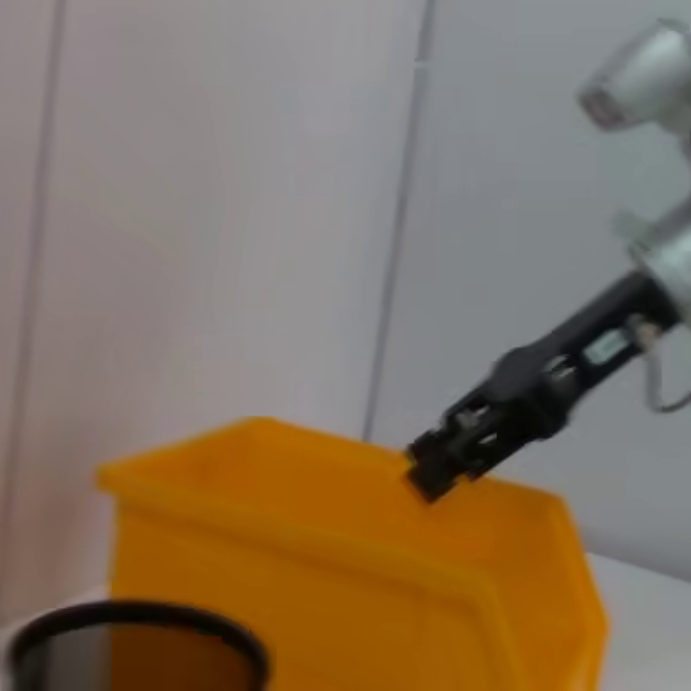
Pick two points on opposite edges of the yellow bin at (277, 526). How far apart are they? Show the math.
Actual span ≈ 22.6 cm
Opposite edges: (114, 555), (583, 555)
Span in the image = 583 − 114 = 469 px
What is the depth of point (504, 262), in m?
0.871
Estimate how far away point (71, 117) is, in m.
0.523
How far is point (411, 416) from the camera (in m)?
0.903
